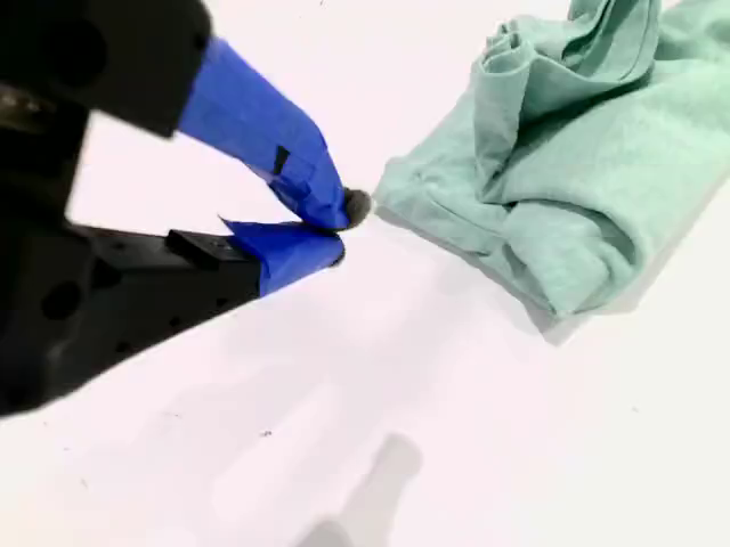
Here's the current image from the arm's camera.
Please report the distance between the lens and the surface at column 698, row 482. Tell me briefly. About 105 millimeters from the camera.
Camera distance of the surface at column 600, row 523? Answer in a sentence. Its depth is about 111 millimeters.
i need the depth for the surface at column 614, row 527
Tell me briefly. Depth: 109 millimeters.
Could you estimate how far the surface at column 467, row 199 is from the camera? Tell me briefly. Depth: 136 millimeters.
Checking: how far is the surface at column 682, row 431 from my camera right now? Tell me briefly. About 111 millimeters.
